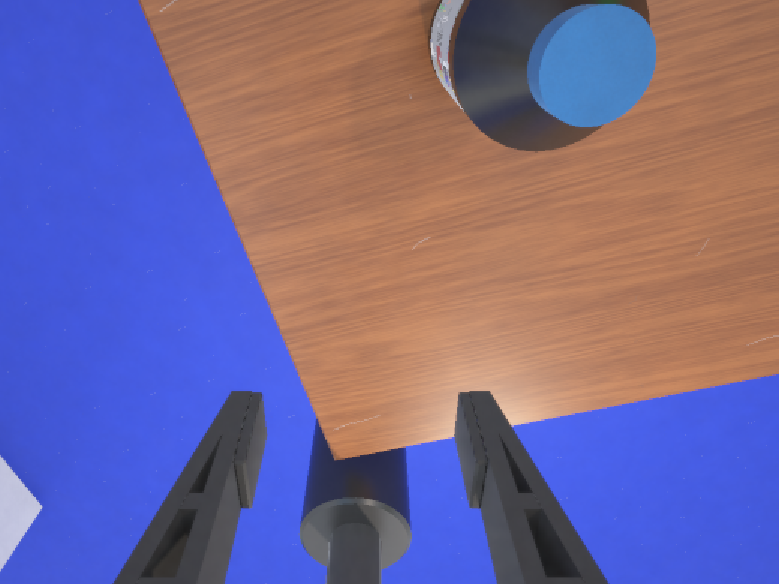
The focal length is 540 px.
To line up with the bottle, the gripper must shift right.
Ignoring sideways offset, the bottle is ahead of the fingertips along the gripper's axis by 6.7 cm.
In the gripper's frame, the bottle sits relative to its pointing line, up or down, at 6.1 cm up.
The spot at pixel (270,39) is positioned to the gripper's left.
To line the gripper up with the spot at pixel (507,400), it needs to move 10.4 cm to the right.
The side of the gripper that the spot at pixel (469,75) is on is the right.
